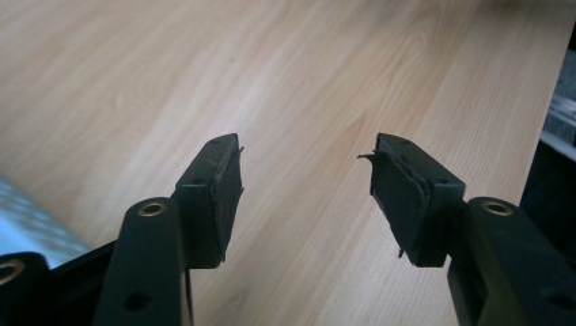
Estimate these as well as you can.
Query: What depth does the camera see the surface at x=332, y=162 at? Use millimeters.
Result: 205 mm.
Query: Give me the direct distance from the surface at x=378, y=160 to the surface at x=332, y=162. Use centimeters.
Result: 9.8 cm.
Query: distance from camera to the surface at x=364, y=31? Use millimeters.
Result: 259 mm.
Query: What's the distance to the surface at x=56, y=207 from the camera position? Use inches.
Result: 7.2 in.
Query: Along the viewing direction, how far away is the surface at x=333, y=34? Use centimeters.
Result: 25.6 cm.
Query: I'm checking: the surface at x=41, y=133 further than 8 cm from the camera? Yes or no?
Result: Yes.
